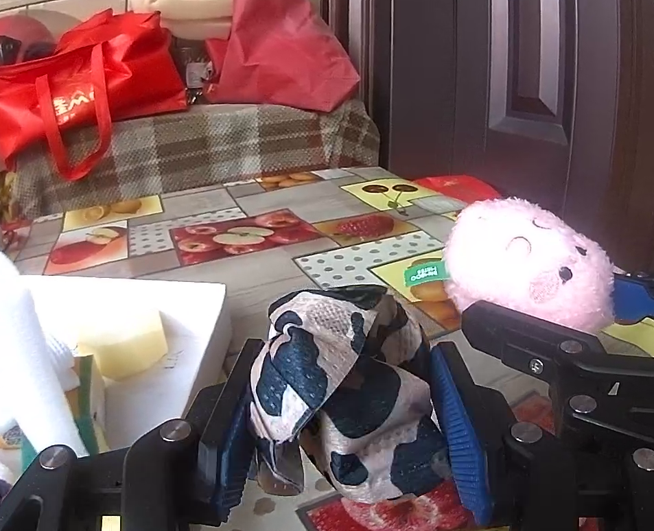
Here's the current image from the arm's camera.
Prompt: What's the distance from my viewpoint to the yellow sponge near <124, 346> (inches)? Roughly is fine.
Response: about 9 inches

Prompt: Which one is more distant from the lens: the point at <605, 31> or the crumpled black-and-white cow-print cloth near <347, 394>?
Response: the point at <605, 31>

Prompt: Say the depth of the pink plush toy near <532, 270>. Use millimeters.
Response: about 133 millimeters

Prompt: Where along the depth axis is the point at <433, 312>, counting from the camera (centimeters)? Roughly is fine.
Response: about 33 centimeters

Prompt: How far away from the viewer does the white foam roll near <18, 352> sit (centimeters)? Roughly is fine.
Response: about 11 centimeters

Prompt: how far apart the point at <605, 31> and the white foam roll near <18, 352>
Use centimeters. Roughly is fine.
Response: about 79 centimeters

